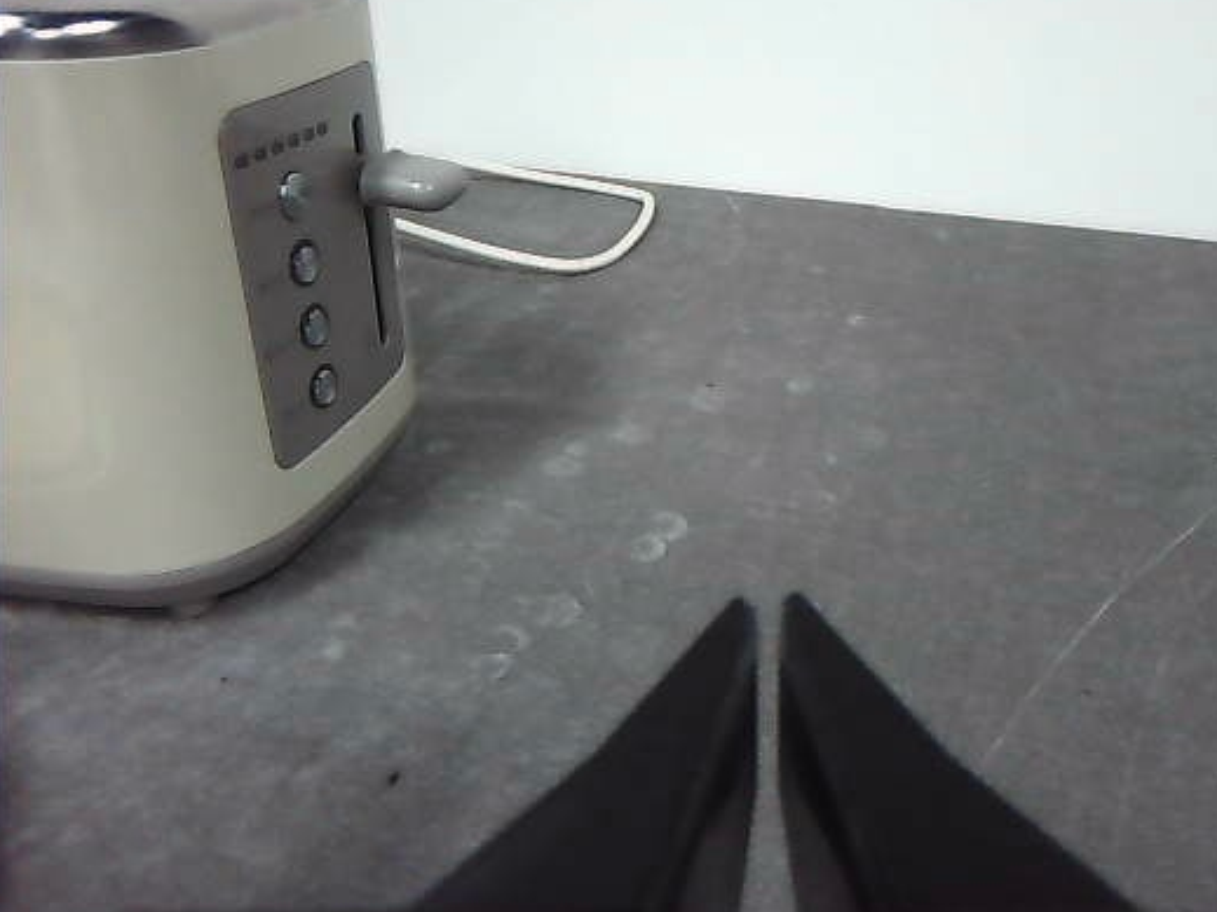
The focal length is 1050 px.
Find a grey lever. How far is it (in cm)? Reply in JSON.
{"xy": [402, 179], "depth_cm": 33.8}
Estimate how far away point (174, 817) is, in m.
0.27
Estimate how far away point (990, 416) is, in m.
0.48
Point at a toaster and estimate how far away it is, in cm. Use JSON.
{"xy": [209, 378], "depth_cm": 29.6}
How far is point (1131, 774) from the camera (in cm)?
29.6
